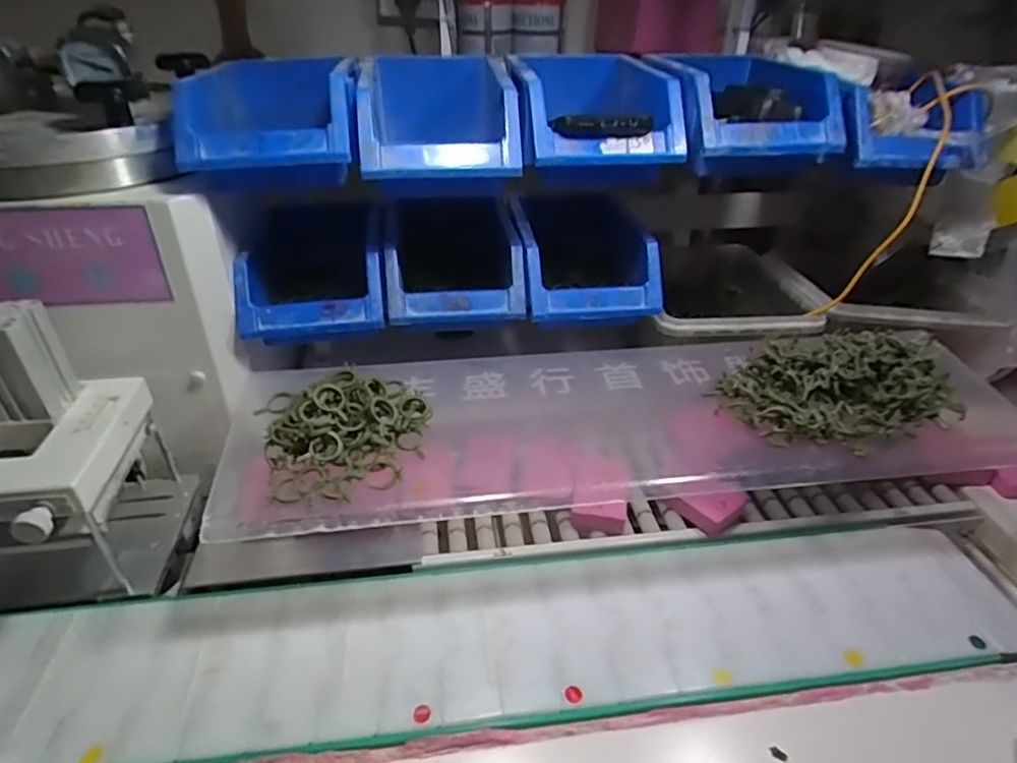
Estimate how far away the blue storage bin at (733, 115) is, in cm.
54.6
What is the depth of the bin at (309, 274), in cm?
56.1
